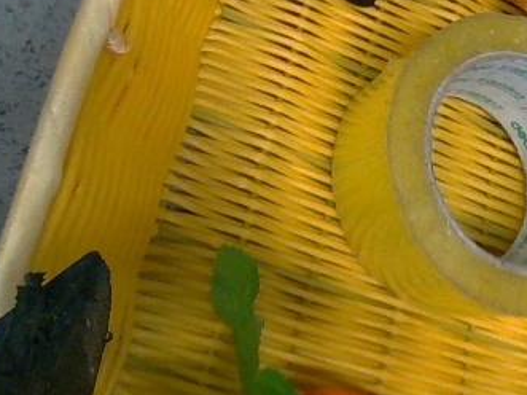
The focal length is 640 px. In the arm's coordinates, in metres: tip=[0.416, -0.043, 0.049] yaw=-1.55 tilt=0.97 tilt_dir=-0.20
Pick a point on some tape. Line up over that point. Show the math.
Tape: pixel (382, 203)
Going straight down, the gripper lands at: (212, 360)
Offset right in the image ≈ 0.045 m
Offset up in the image ≈ 0.049 m
Image right, in the arm's axes = (cos(yaw), sin(yaw)) = (cos(-1.55), sin(-1.55)) = (0.021, -1.000)
Image up, in the arm's axes = (-sin(yaw), cos(yaw)) = (1.000, 0.021)
Move = offset right · image right + offset up · image up = 0.045 · (0.021, -1.000) + 0.049 · (1.000, 0.021) = (0.050, -0.044) m
New position = tip + move = (0.416, -0.043) + (0.050, -0.044) = (0.466, -0.087) m
Distance to move = √(0.050² + (-0.044)²) = 0.067 m
Lined up already (within 0.02 m)? 0.067 ≥ 0.02, so no
